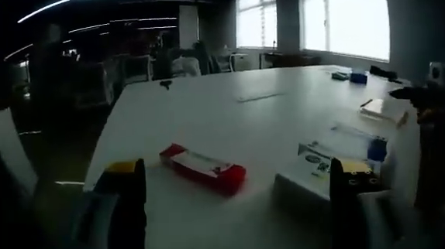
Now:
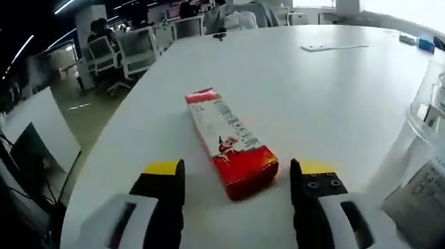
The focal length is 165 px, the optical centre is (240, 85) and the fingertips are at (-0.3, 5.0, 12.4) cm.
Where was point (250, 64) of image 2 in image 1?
[192, 115]
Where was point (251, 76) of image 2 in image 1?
[194, 125]
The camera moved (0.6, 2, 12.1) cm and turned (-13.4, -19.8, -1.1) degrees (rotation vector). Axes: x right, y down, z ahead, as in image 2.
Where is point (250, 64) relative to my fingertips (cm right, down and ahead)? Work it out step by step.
Match in image 1: (192, 115)
Lens distortion: too large to triangulate
Depth by eye ≈ 36.4 cm
Right of the camera ≈ 2.0 cm
Down from the camera ≈ -4.8 cm
From the fingertips = (right, down, depth) - fingertips = (2.0, -4.8, 36.4) - (-0.3, 5.0, 12.4) = (2.3, -9.8, 24.0) cm
If I closed now, would that point be between the fingertips? no
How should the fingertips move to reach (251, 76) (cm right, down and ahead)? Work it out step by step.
Match in image 1: (194, 125)
Lens distortion: small
Corrected for the turn = (194, 125) rotated by (13.4, 19.8, 1.1) degrees = (253, 84)
Parallax in y = 84 - 76 = 8 px, too small to triangulate
Depth by eye ≈ 30.6 cm
Right of the camera = (x - centre x) * depth / focal length = (251 - 240) * 30.6 / 165 = 2.0 cm
Down from the camera = (y - centre y) * depth / focal length = (76 - 85) * 30.6 / 165 = -1.7 cm
From the fingertips = (right, down, depth) - fingertips = (2.0, -1.7, 30.6) - (-0.3, 5.0, 12.4) = (2.3, -6.7, 18.2) cm
If I closed now, would that point be between the fingertips? no
